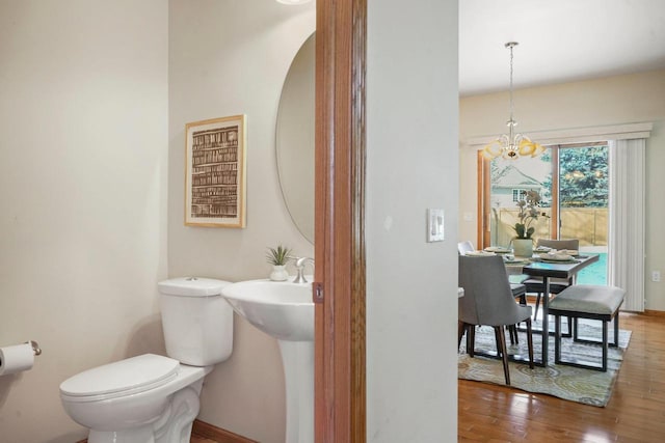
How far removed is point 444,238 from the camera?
62.8 inches

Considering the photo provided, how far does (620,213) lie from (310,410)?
490 centimetres

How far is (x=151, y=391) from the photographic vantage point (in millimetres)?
1816

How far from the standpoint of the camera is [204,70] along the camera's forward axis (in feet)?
7.75

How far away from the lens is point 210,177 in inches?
91.7

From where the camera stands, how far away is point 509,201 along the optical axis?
607cm

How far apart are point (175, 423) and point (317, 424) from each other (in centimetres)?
120

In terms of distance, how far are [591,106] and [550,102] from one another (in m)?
0.44

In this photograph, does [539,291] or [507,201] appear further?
[507,201]

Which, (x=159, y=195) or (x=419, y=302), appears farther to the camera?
(x=159, y=195)

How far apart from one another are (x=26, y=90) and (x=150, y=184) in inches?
27.1

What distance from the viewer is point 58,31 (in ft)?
6.97

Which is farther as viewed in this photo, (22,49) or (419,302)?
(22,49)

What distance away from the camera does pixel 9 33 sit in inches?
77.9

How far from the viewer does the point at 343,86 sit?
1124 millimetres

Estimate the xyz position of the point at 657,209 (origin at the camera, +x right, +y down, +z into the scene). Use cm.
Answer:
(354, -14, 500)

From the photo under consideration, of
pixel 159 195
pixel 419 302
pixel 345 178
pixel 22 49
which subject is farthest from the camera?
pixel 159 195

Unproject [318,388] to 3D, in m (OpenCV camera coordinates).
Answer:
(-0.04, 0.42, 1.16)

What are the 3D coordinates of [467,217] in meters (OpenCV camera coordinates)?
(1.79, -0.06, 6.12)

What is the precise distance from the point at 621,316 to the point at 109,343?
5.01m

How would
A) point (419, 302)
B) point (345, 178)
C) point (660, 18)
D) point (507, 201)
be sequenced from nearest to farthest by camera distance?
point (345, 178) < point (419, 302) < point (660, 18) < point (507, 201)

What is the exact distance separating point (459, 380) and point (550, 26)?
2.87 m

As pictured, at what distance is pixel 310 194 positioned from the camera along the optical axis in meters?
2.04
